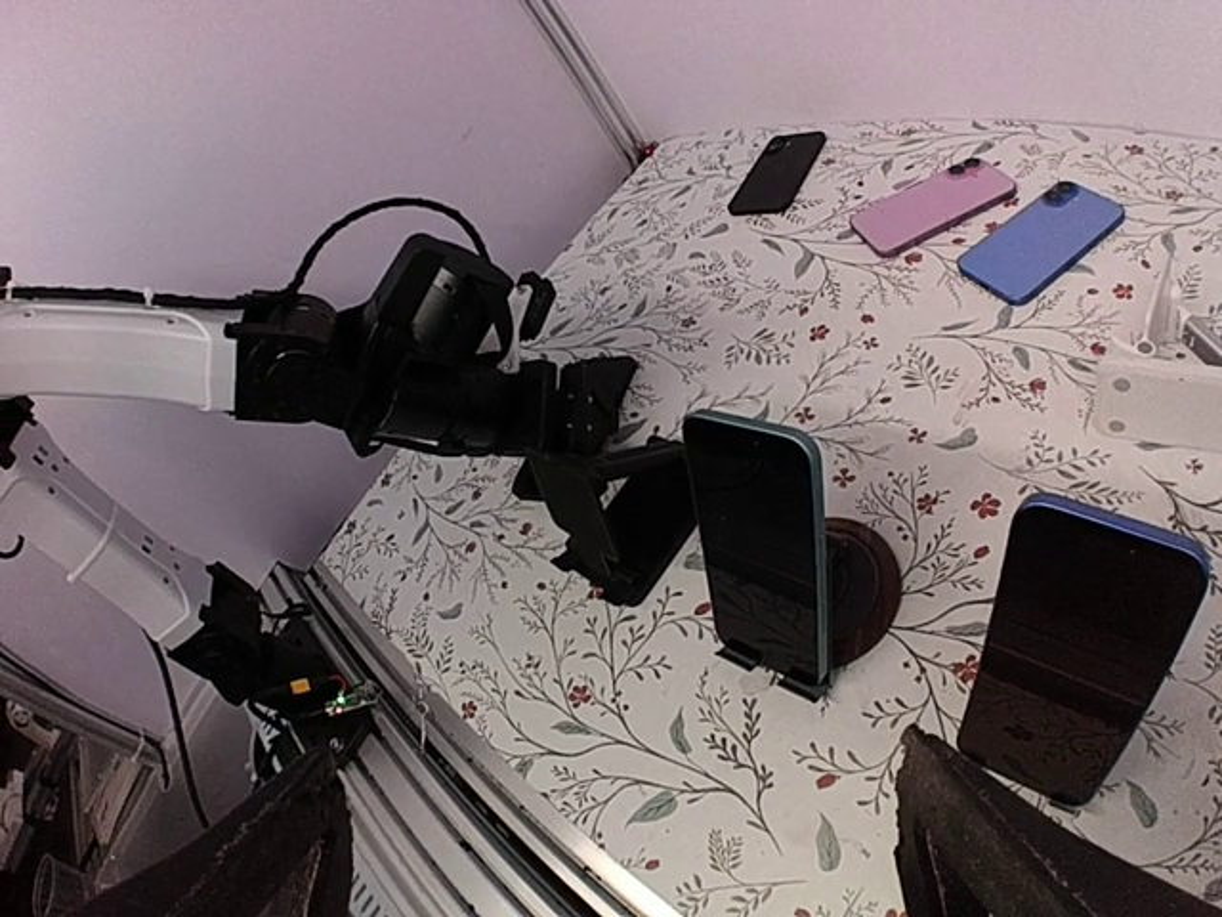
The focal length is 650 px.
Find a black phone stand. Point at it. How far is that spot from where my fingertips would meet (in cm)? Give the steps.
Where the fingertips would meet: at (621, 787), depth: about 9.3 cm
Black phone stand: at (646, 526), depth: about 42.8 cm
Ahead = object depth - fingertip depth = 42.8 - 9.3 = 33.5 cm
Right of the fingertips: about 2.0 cm
Down from the fingertips: about -0.5 cm
Distance = sqrt(ahead^2 + right^2 + down^2) = sqrt(33.5^2 + 2.0^2 + (-0.5)^2) = 33.6 cm
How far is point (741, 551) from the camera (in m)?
0.303
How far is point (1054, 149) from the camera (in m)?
0.448
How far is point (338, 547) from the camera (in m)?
0.643
